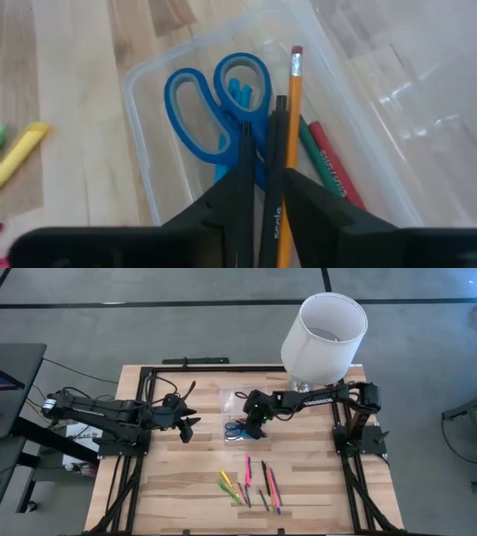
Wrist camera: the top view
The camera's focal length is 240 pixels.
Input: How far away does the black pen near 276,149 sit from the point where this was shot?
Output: 14.5 cm
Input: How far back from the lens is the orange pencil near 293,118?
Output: 14.9 cm
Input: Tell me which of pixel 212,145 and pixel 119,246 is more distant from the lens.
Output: pixel 212,145
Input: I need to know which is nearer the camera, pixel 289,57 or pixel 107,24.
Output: pixel 289,57
